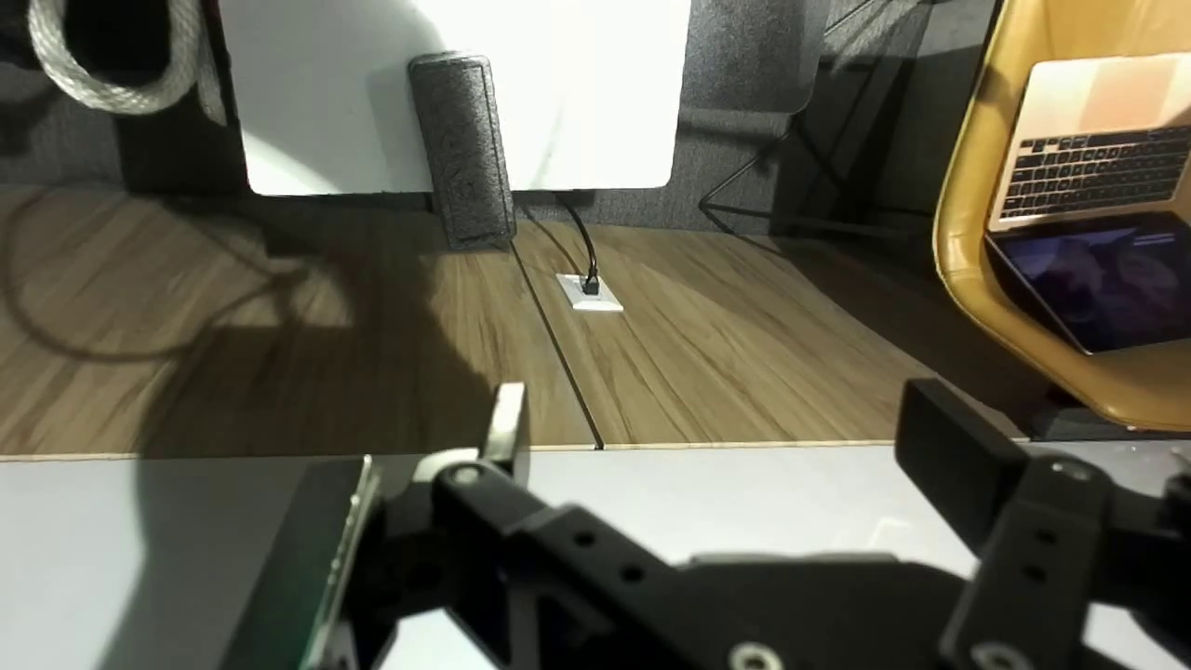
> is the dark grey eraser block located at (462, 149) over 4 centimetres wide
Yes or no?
yes
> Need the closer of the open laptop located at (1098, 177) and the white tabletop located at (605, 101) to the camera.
the white tabletop
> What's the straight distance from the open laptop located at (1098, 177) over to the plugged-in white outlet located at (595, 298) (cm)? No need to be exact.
approximately 69 centimetres
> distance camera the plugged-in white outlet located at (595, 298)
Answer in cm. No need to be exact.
approximately 114 centimetres
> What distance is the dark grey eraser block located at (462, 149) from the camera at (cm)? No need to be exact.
approximately 46 centimetres
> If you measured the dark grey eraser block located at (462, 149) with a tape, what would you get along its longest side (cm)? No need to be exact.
approximately 13 centimetres
